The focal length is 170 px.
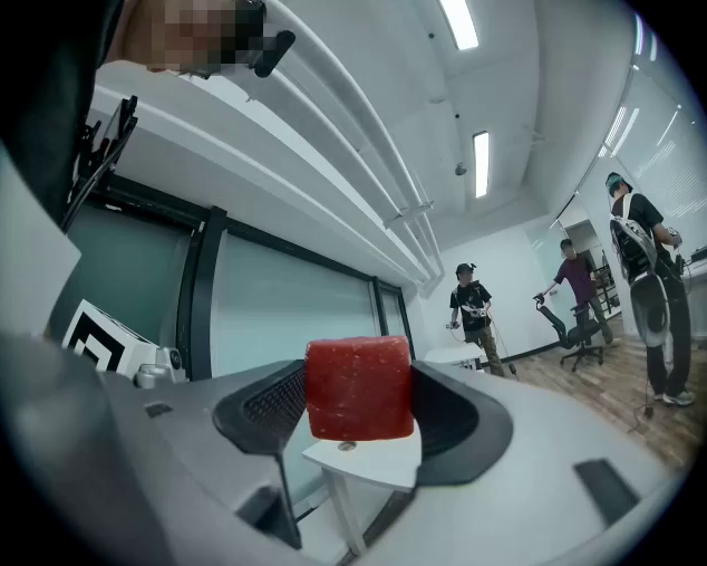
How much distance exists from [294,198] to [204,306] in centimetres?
66.4

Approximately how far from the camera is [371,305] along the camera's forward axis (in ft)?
6.26

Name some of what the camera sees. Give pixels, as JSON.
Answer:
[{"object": "meat", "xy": [358, 387]}]

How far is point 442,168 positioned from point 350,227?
218.0cm

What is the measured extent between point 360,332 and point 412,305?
1336mm

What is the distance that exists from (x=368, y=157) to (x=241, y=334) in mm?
2175

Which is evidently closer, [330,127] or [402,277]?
[330,127]

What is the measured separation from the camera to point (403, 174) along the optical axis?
89.2 cm

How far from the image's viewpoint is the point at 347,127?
143.1 cm

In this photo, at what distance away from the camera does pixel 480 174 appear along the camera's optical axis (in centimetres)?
176.0

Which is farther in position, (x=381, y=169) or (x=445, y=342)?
(x=445, y=342)

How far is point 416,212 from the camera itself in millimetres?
1220

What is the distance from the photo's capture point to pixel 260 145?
616 mm

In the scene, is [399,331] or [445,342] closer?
[399,331]

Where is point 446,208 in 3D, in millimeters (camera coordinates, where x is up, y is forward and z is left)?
(1571, 3106, -1957)

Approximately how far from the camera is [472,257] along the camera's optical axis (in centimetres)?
299.5

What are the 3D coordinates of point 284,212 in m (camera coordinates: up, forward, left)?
(0.369, 0.813, 0.361)

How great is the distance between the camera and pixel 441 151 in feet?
6.34
